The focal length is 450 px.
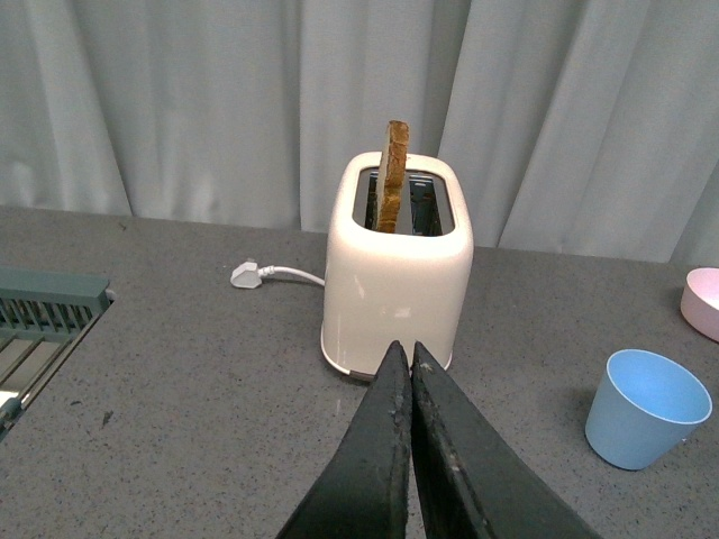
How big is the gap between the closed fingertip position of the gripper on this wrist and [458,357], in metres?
0.407

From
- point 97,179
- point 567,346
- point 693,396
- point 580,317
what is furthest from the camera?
point 97,179

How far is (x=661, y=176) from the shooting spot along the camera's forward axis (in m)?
0.603

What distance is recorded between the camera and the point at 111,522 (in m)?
0.327

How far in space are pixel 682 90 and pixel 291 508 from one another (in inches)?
25.02

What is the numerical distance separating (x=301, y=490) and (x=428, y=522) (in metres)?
0.309

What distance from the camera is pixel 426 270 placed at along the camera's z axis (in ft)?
1.197

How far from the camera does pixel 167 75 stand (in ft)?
1.948

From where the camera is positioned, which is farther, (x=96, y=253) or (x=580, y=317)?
(x=96, y=253)

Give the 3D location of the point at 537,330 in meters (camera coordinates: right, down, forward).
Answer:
(0.214, 0.065, 0.535)

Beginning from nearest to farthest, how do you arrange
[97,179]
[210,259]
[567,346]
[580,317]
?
1. [567,346]
2. [580,317]
3. [210,259]
4. [97,179]

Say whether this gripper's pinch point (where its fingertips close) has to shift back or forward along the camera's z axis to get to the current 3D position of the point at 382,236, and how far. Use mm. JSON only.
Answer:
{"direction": "forward", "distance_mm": 261}

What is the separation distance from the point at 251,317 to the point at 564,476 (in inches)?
13.99

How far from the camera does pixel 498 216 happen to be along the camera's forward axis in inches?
26.00

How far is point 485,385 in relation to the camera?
0.460m

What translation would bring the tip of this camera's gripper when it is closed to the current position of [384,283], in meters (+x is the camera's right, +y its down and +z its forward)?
(0.012, -0.015, 0.271)

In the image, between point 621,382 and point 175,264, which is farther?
point 175,264

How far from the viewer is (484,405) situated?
43.8cm

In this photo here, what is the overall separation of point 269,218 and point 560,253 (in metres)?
0.453

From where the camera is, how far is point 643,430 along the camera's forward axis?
346mm

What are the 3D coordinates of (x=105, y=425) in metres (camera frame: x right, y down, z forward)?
(-0.225, 0.132, 0.394)

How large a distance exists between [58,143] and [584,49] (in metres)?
0.707

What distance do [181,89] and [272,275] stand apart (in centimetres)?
28.3

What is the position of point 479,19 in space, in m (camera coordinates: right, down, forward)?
(0.137, -0.293, 0.507)

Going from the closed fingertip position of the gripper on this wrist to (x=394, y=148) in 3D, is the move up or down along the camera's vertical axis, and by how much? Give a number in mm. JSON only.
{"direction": "up", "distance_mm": 122}

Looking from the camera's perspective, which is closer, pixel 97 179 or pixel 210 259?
pixel 210 259

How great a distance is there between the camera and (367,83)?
0.564 metres
